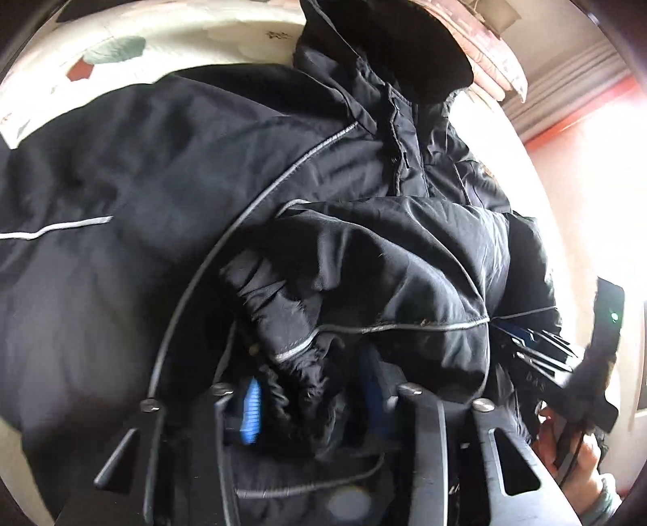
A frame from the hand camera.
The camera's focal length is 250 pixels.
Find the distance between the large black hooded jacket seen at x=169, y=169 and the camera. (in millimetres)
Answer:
~111 mm
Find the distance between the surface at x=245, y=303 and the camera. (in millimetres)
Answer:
~88 mm
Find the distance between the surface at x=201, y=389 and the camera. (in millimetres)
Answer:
~97 mm
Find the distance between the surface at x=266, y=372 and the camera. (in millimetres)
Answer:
~88 mm
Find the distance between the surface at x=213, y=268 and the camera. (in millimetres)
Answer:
~112 mm
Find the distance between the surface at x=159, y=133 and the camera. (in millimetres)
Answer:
~110 mm
